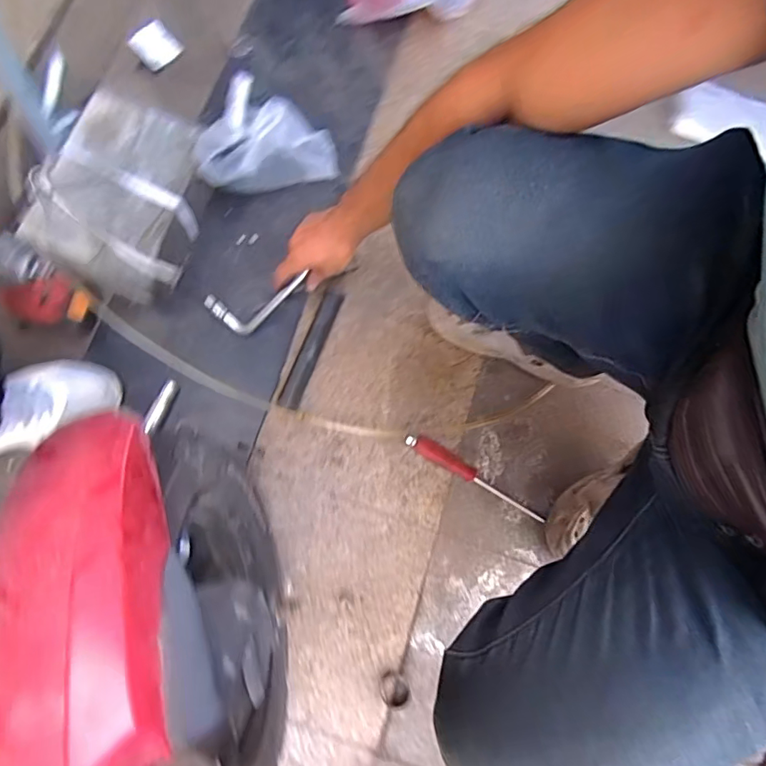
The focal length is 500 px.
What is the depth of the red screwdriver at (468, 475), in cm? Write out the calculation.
Edge pixels: (407, 435), (545, 523)
Actual size parallel to the image plane ~ 24.5 cm
Size in pixels = sqrt((545 - 407)**2 + (523 - 435)**2) = 164 px
Distance from the camera = focal length * actual size / size in pixels = 500 * 24.5 / 164 = 74.7 cm
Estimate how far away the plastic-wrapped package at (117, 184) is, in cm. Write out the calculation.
Edge pixels: (152, 106), (84, 280)
Actual size parallel to the image plane ~ 29.3 cm
Size in pixels = sqrt((152 - 84)**2 + (280 - 106)**2) = 187 px
Distance from the camera = focal length * actual size / size in pixels = 500 * 29.3 / 187 = 78.3 cm
